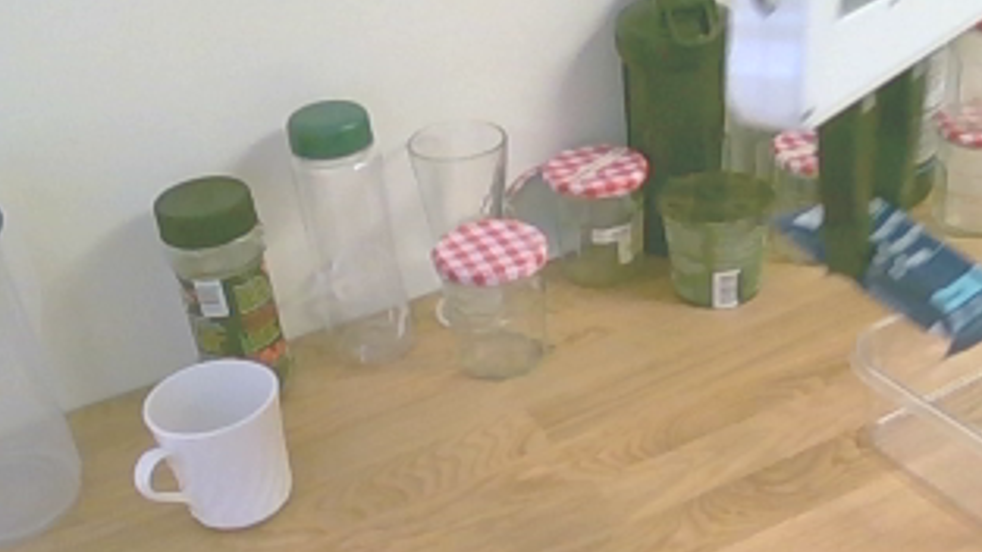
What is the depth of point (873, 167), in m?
0.568
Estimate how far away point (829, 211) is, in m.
0.584
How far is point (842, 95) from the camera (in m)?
0.510
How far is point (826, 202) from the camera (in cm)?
58.1
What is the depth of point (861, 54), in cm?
51.2
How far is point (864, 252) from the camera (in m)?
0.586
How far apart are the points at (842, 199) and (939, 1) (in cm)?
9.6
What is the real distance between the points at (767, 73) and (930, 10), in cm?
11.8
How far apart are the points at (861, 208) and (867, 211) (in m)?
0.006
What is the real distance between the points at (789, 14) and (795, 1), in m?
0.005
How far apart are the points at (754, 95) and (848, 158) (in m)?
0.085
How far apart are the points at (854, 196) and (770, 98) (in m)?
0.099
